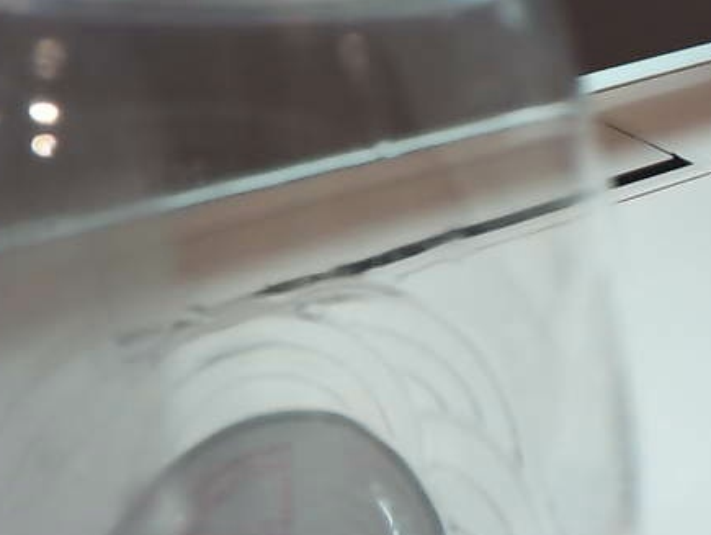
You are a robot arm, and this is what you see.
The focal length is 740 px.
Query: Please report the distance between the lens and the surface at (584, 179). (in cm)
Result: The estimated depth of the surface at (584, 179) from the camera is 48 cm.
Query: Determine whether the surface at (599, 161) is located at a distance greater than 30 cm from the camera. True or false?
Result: true
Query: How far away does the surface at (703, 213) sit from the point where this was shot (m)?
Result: The camera is separated from the surface at (703, 213) by 0.44 m.
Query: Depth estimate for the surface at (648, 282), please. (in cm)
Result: The surface at (648, 282) is at a depth of 38 cm.
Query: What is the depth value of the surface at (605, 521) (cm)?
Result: The surface at (605, 521) sits 26 cm from the camera.
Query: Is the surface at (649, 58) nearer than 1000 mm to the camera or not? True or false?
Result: true
